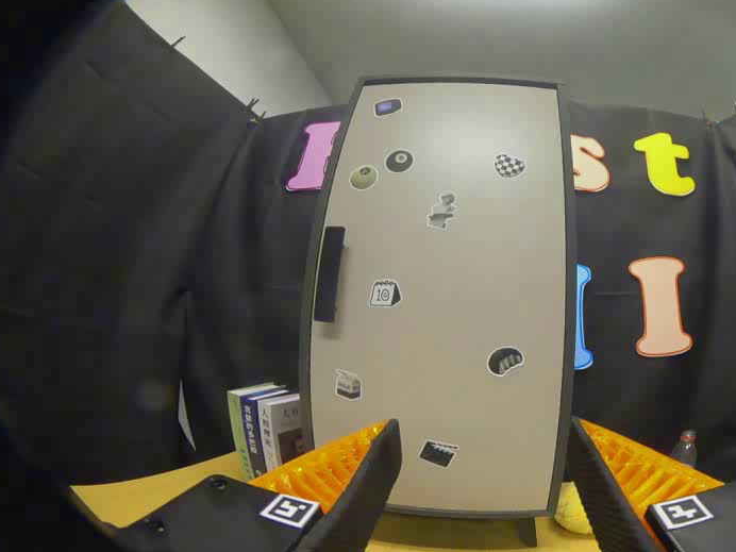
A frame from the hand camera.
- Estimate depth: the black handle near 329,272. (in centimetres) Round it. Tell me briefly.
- Around 47 centimetres.
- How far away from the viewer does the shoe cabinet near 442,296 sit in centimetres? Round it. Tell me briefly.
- I'd estimate 43 centimetres.
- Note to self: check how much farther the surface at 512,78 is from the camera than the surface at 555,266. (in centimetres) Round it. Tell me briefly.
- About 7 centimetres further away.
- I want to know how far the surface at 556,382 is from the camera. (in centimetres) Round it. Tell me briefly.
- Approximately 37 centimetres.
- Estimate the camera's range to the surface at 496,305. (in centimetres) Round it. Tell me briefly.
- The surface at 496,305 sits about 41 centimetres away.
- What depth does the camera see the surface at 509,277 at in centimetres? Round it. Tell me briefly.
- Maybe 41 centimetres.
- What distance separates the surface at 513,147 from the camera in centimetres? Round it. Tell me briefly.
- The camera is 44 centimetres from the surface at 513,147.
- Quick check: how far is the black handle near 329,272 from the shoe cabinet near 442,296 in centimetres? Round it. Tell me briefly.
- It's about 15 centimetres.
